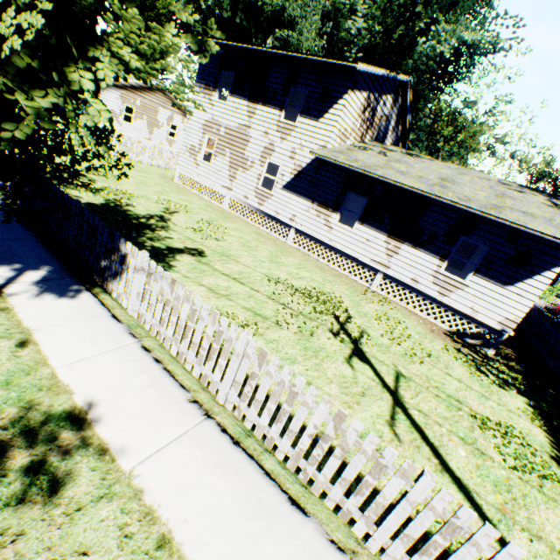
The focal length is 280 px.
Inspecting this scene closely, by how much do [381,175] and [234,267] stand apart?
22.4ft

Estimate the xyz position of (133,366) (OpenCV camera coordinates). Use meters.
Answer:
(-2.17, 1.27, 4.14)

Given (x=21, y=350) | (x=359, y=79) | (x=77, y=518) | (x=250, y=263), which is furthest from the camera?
(x=359, y=79)

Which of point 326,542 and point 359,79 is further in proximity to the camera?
point 359,79

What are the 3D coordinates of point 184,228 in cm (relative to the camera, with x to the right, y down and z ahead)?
(-378, -202, 1105)

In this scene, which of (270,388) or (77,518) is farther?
(270,388)

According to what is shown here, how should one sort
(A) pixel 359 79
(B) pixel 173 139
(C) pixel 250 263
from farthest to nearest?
(B) pixel 173 139, (A) pixel 359 79, (C) pixel 250 263

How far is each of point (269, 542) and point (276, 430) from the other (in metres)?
1.09

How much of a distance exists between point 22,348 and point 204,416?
102 inches

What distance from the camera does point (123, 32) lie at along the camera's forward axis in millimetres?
2047

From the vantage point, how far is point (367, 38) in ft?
74.5

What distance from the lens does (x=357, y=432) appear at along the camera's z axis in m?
3.05

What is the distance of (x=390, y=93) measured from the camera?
51.5ft

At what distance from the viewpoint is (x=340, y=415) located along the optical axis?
3139mm

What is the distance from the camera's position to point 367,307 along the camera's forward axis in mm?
10586

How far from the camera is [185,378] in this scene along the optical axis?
4281 millimetres

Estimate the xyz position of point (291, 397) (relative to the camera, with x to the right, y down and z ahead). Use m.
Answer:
(0.15, 1.46, 3.47)

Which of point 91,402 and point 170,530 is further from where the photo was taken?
point 91,402

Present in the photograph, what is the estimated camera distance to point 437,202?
11.1 meters

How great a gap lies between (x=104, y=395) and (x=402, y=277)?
37.8ft

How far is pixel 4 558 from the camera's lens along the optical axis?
6.95 ft

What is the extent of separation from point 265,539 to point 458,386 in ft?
22.3

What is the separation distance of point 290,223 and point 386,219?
474cm
